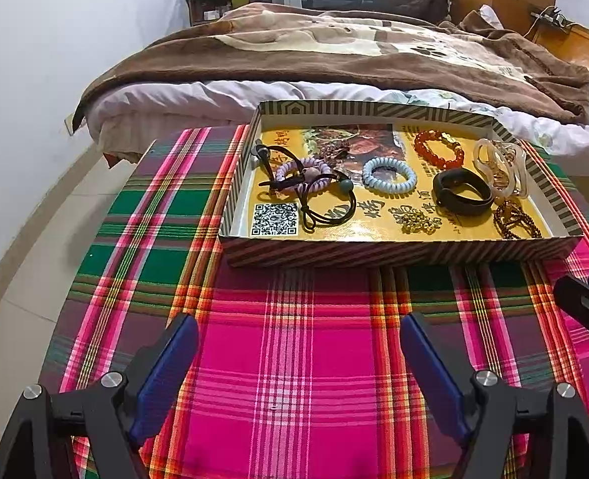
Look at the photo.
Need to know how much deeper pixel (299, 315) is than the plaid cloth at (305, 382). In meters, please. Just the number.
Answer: 0.032
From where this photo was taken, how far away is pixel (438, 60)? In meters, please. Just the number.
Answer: 0.801
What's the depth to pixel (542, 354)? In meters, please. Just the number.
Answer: 0.162
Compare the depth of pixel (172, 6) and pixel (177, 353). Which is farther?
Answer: pixel (172, 6)
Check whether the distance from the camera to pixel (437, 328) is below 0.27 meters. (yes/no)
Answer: yes
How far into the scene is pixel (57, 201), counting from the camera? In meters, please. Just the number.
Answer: 1.088
